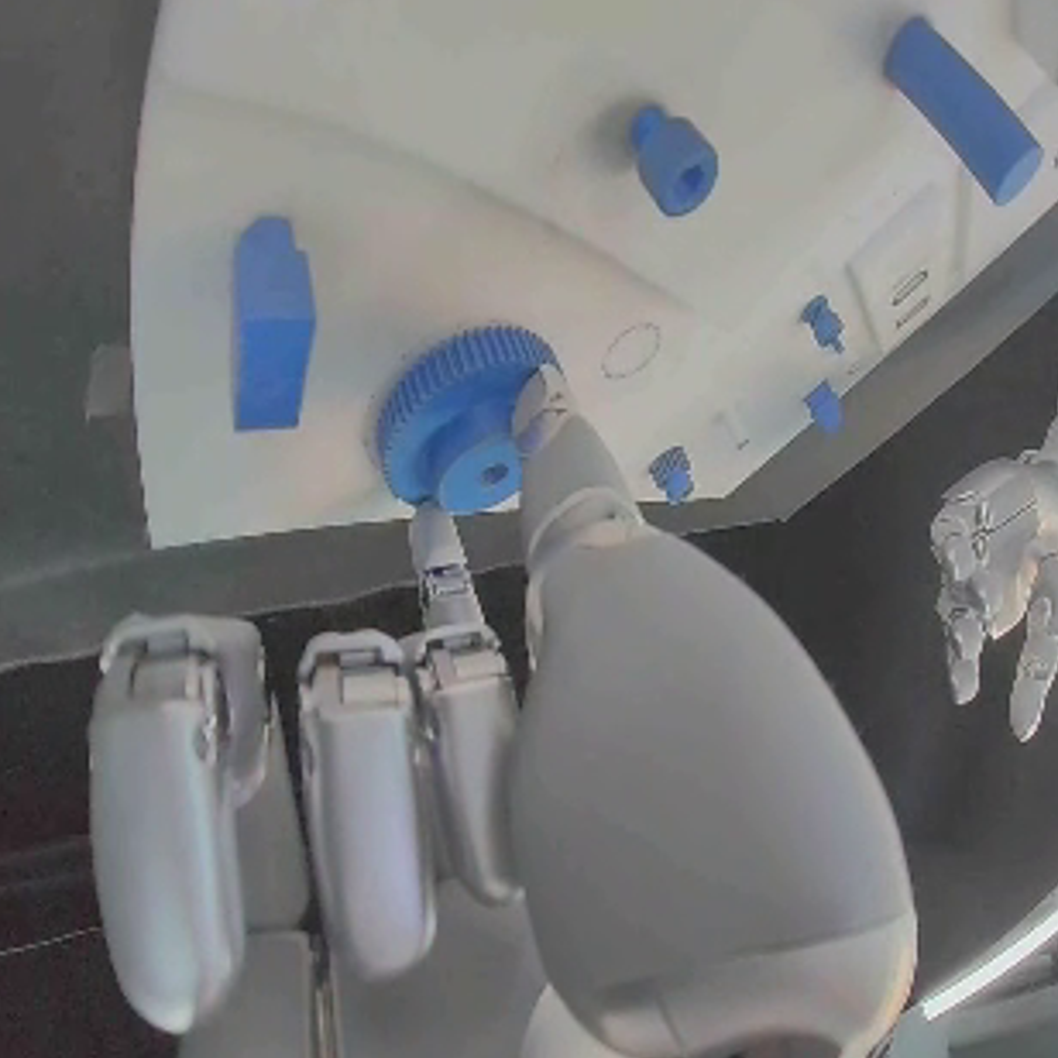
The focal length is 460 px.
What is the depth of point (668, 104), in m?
0.07
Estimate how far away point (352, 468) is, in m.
0.13
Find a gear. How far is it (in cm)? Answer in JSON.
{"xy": [458, 413], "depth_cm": 11.6}
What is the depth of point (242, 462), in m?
0.10
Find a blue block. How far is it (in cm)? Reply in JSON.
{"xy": [273, 317], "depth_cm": 5.6}
